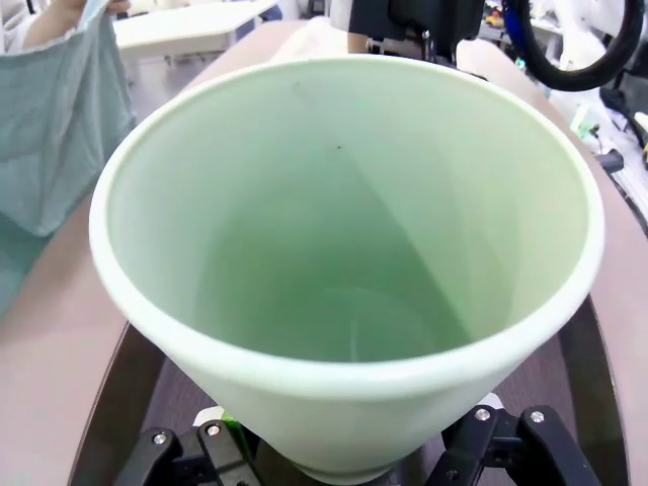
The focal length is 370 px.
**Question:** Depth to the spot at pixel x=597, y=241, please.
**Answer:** approx. 0.054 m

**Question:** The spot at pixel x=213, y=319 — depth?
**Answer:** approx. 0.112 m

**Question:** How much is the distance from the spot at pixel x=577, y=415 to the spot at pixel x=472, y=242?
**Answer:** approx. 0.159 m

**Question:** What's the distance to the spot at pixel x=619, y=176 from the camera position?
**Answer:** approx. 0.635 m

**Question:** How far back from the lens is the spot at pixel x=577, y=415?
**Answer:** approx. 0.169 m

